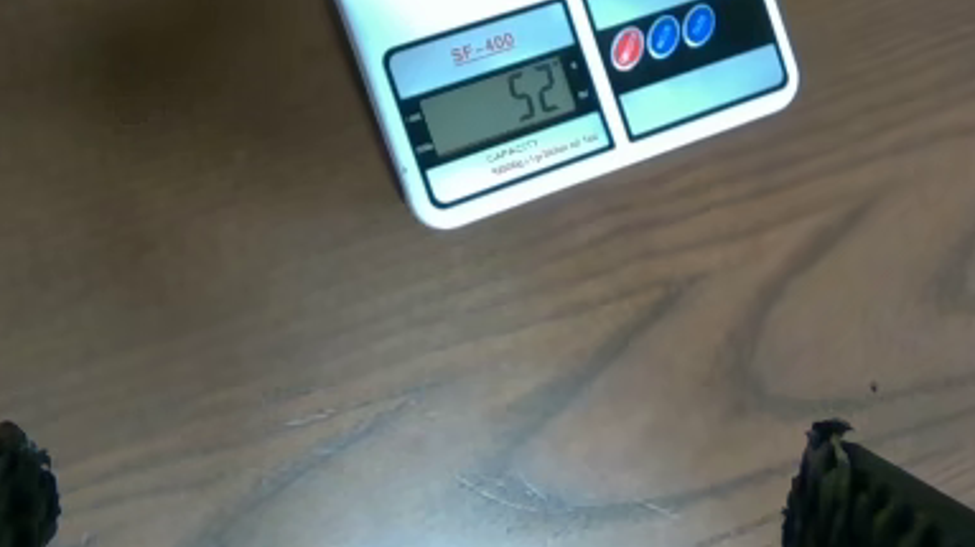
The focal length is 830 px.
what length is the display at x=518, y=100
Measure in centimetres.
5.1
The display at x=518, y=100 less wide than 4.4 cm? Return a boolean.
True
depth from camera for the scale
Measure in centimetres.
28.2
